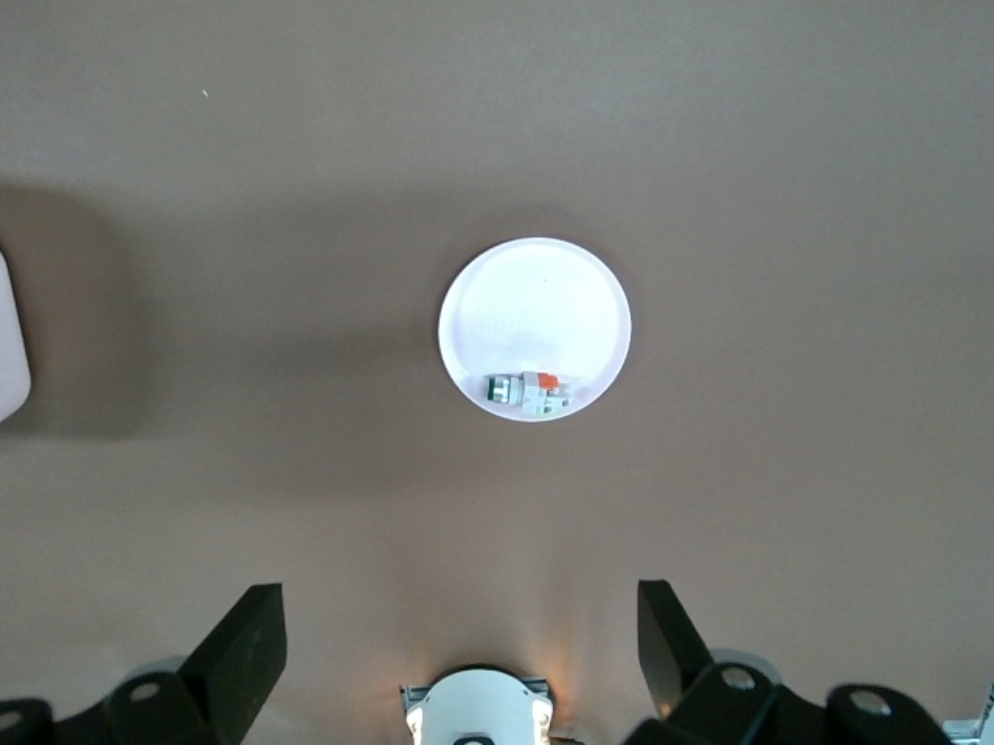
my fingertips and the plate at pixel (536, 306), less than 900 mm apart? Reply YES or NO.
YES.
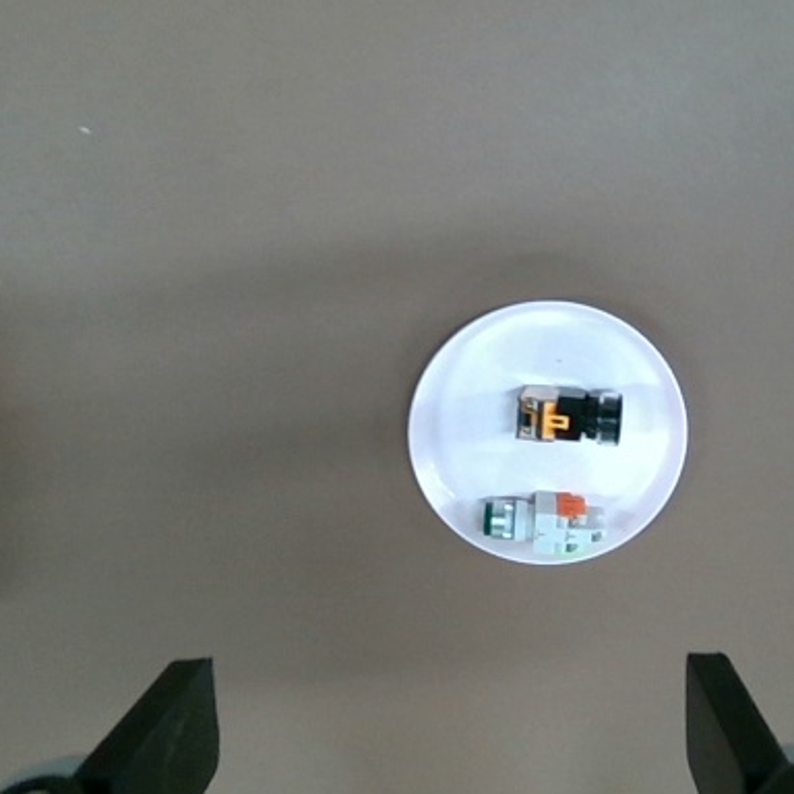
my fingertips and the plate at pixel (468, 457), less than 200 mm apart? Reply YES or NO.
NO.
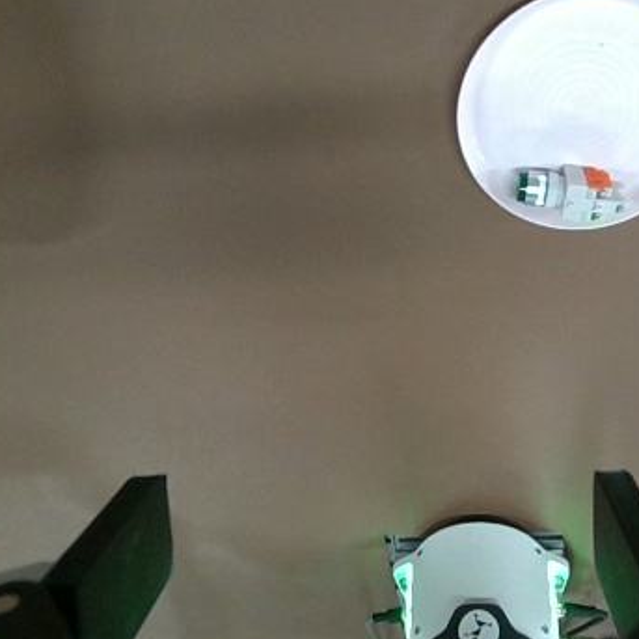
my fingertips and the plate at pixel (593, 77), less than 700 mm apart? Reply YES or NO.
YES.
